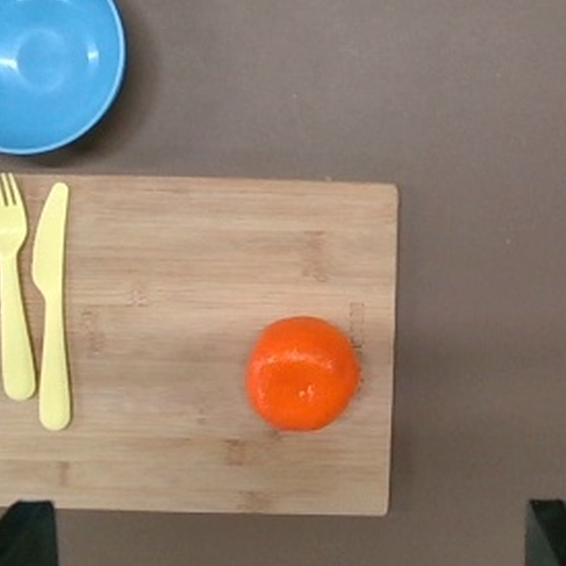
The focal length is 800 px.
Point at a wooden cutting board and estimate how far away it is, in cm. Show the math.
Location: (184, 264)
Opposite edges: (157, 508), (167, 179)
Apparent size = √((167 − 157)² + (508 − 179)²) = 329 px
Real size ≈ 23.5 cm
Distance from the camera = focal length × real size / apparent size = 800 × 23.5 / 329 = 57.1 cm
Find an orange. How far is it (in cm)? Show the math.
Location: (303, 371)
Opposite edges: (245, 373), (359, 373)
Apparent size = 359 − 245 = 114 px
Real size ≈ 7.3 cm
Distance from the camera = focal length × real size / apparent size = 800 × 7.3 / 114 = 51.2 cm
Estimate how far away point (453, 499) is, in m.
0.585
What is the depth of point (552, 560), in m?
0.127
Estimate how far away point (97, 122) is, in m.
0.565
